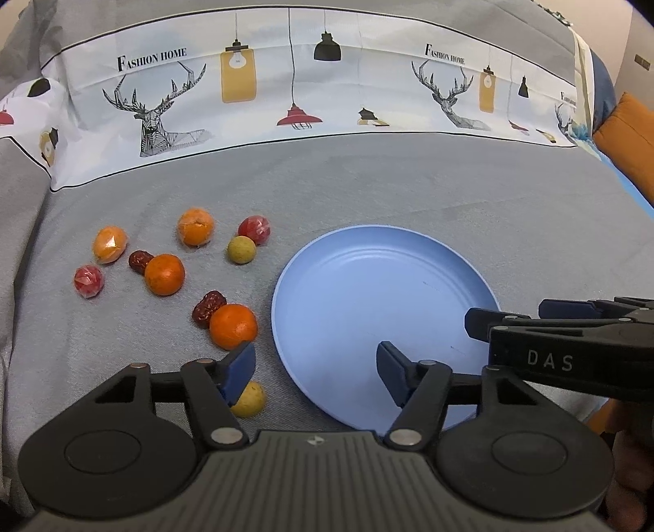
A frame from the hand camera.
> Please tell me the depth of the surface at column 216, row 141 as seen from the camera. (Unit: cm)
43.0
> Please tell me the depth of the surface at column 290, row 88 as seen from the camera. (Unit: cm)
47.6
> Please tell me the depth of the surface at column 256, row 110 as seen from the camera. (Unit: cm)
46.9
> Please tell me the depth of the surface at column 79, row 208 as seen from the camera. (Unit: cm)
31.4
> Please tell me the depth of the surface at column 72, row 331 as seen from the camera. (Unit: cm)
21.1
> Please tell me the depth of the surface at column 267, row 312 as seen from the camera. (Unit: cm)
25.2
